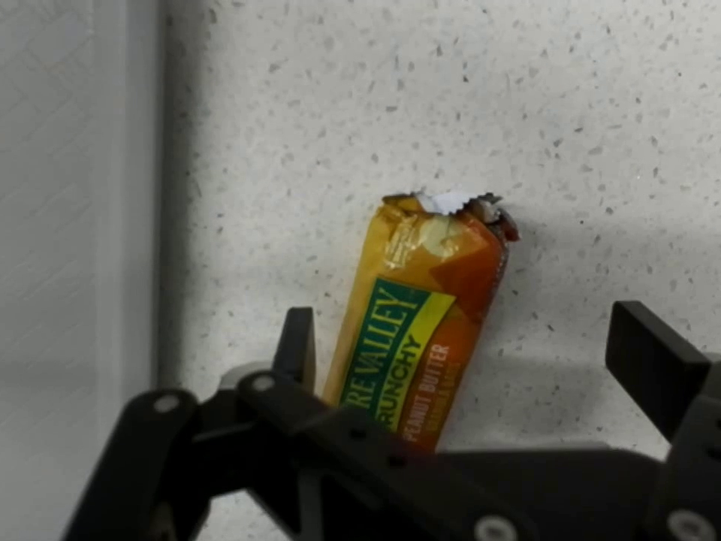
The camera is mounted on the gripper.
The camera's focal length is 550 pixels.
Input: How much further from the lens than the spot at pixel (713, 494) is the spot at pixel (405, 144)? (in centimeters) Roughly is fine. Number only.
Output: 10
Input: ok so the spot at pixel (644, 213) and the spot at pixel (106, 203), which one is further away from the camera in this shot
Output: spot at pixel (644, 213)
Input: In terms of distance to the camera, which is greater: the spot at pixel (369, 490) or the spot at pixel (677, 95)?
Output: spot at pixel (677, 95)
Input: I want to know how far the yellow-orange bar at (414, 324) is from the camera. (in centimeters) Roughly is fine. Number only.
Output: 17
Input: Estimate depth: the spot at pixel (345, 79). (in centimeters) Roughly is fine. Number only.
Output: 16
